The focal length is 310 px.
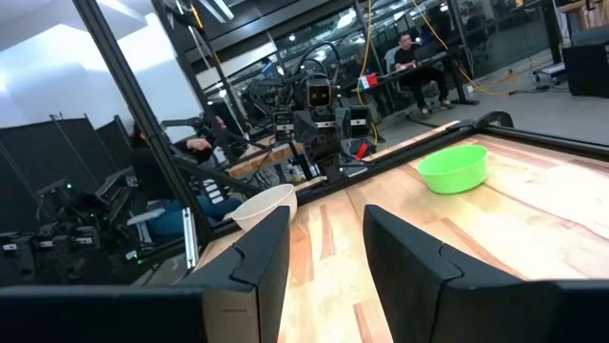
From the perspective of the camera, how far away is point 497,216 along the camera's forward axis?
42.3 cm

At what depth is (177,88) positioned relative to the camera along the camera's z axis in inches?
132.45

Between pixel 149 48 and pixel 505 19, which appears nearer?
pixel 149 48

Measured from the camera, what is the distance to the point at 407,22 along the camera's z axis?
3.91m

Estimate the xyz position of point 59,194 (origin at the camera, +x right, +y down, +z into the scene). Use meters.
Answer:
(-0.539, 0.052, 0.678)

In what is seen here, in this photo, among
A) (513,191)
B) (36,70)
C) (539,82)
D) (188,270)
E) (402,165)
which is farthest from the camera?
(539,82)

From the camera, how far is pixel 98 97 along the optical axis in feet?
9.88

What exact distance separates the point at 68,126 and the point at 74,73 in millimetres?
643

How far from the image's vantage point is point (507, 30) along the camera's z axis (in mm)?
3864

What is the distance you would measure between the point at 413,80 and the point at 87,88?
141.12 inches

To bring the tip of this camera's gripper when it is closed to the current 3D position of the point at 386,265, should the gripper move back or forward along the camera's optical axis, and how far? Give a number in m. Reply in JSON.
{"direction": "back", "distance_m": 0.024}

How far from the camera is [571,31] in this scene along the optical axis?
299.3 centimetres

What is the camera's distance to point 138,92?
72.3 cm

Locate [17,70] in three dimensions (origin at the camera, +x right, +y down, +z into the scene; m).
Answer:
(-2.621, -0.916, 2.819)

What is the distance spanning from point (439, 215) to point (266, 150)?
55.28 inches

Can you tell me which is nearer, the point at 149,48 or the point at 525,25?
the point at 149,48

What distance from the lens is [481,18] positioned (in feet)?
12.70

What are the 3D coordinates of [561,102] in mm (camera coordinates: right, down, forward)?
(2311, -614, 2749)

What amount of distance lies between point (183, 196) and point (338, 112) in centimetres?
43.8

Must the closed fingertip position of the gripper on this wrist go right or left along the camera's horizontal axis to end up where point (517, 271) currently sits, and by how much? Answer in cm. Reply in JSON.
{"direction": "right", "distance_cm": 21.4}

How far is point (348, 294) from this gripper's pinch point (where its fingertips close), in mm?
325

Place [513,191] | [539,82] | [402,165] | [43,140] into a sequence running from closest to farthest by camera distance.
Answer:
[513,191] → [402,165] → [43,140] → [539,82]

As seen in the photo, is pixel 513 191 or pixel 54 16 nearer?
pixel 513 191

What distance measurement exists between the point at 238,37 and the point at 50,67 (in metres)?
1.88

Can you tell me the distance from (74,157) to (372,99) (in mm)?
3183

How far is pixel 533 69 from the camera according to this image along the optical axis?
12.291ft

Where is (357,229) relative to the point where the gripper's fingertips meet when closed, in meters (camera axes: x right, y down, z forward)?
(0.085, 0.084, 0.444)
